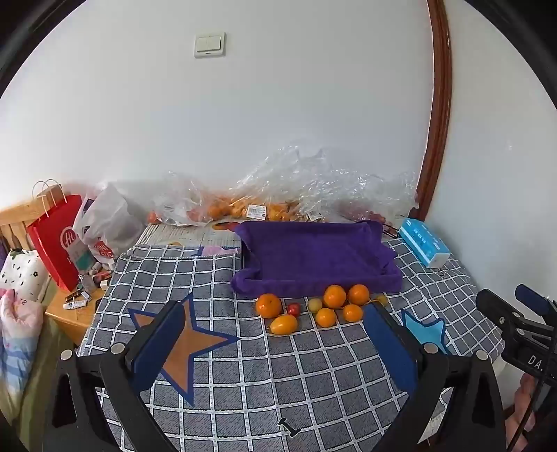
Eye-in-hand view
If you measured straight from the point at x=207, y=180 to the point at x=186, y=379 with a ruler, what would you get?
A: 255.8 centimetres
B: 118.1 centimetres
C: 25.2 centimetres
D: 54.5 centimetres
D: 54.5 centimetres
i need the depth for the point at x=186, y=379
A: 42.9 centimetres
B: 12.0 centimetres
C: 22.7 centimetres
C: 22.7 centimetres
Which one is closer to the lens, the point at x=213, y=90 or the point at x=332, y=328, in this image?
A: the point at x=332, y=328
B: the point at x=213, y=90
A: the point at x=332, y=328
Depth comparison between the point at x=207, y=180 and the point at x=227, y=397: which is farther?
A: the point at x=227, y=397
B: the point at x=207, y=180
B: the point at x=207, y=180
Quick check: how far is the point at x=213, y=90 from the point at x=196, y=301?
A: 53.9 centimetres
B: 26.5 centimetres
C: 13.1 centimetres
A: 53.9 centimetres
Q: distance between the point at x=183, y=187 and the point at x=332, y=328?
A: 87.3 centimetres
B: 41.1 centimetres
B: 41.1 centimetres
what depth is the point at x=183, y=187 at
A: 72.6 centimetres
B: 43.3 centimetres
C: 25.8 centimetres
B: 43.3 centimetres
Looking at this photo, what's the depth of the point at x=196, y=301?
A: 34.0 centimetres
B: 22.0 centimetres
A: 34.0 centimetres
